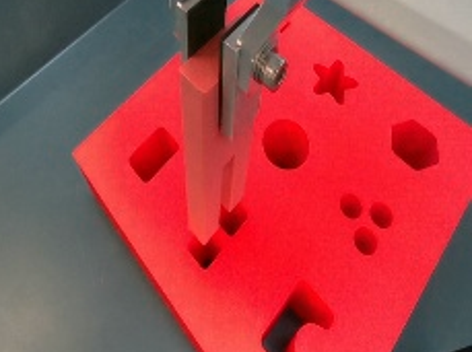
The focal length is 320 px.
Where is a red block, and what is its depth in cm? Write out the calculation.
Location: (359, 184)
Edges: (170, 304), (453, 115)
Span in pixels = sqrt((453 - 170)**2 + (304 - 115)**2) = 340 px
Physical span ~ 23.7 cm
Depth = focal length * physical span / span in pixels = 320 * 23.7 / 340 = 22.3 cm
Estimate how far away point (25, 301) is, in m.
0.255
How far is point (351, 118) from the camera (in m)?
0.250
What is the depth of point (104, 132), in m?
0.257
